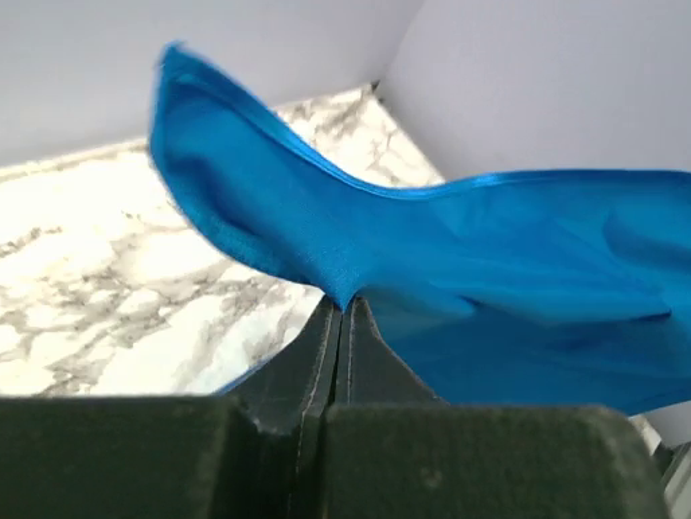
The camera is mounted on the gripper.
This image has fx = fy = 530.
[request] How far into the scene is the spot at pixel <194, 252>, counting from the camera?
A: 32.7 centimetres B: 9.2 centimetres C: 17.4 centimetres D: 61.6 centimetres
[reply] D: 61.6 centimetres
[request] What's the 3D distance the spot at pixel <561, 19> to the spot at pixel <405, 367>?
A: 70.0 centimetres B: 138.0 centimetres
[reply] A: 70.0 centimetres
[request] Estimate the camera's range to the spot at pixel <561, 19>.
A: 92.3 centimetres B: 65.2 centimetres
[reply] B: 65.2 centimetres
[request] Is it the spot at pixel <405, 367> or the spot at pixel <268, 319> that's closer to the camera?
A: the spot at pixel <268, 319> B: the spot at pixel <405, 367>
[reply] B: the spot at pixel <405, 367>
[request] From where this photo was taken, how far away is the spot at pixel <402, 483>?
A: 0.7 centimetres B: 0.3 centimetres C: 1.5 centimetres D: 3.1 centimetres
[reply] D: 3.1 centimetres
